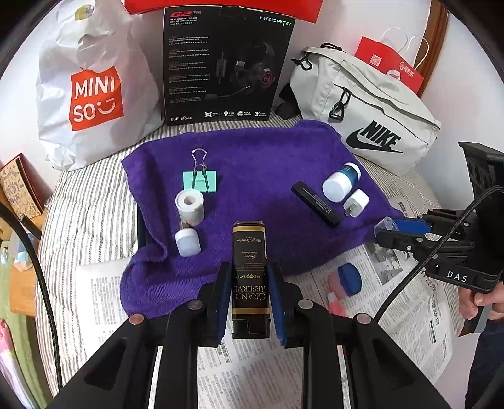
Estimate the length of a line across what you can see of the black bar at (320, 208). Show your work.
Physical span ~ 8.0 cm
Edge pixels: (293, 184), (338, 224)
Span in the image = sqrt((338 - 293)**2 + (224 - 184)**2) = 60 px
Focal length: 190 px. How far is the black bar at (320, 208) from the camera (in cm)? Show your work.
Distance = focal length * physical span / span in the image = 190 * 8.0 / 60 = 25.3 cm
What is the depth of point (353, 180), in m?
0.26
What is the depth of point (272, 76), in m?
0.28
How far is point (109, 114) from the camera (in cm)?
18.4
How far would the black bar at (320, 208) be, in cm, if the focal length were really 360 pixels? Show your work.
Distance = focal length * physical span / span in the image = 360 * 8.0 / 60 = 48.0 cm
